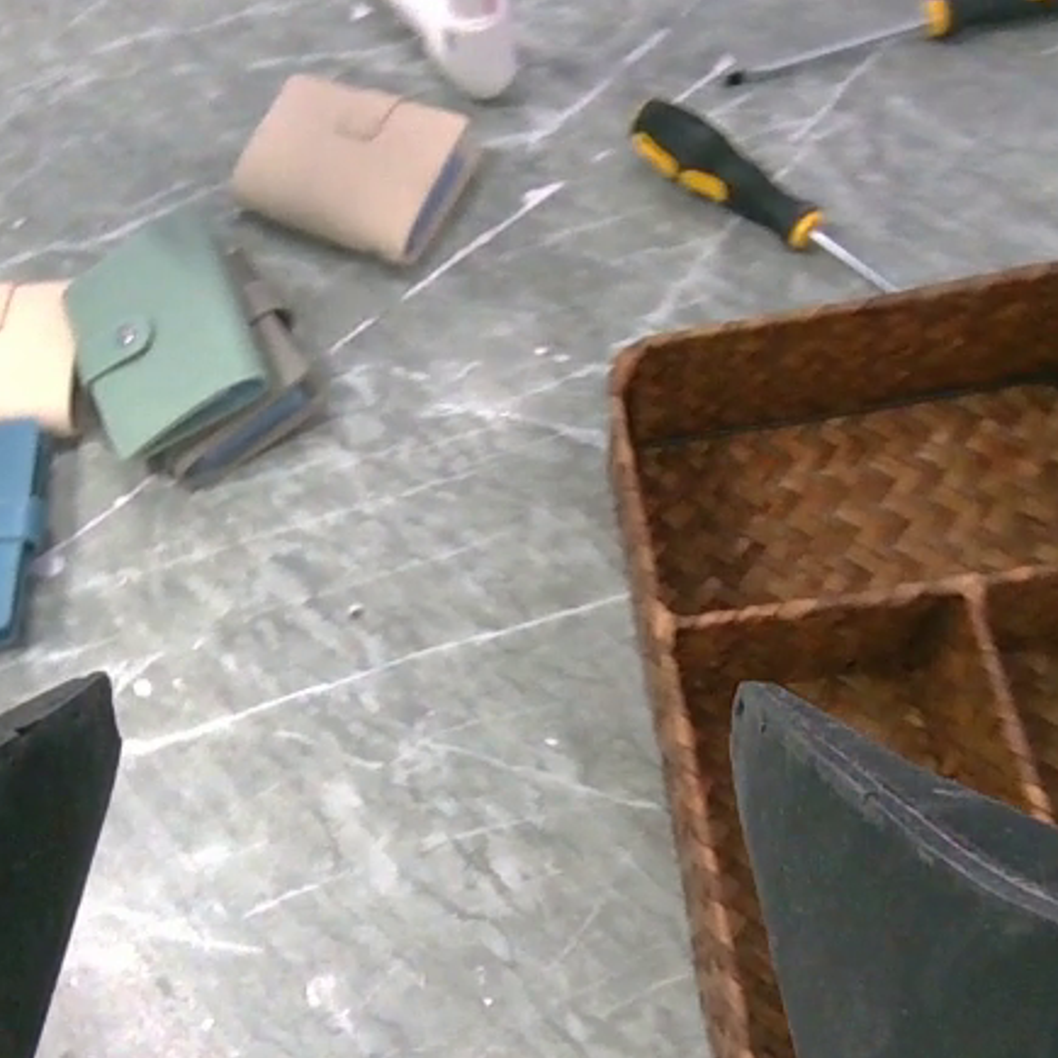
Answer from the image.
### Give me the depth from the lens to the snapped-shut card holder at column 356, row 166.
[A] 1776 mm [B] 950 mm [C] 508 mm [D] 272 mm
C

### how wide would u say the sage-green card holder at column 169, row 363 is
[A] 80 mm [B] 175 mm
A

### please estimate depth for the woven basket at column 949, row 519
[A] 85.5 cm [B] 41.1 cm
B

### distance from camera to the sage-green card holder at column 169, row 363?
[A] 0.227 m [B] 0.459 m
B

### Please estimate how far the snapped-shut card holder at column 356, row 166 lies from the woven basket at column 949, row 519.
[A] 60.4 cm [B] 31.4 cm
B

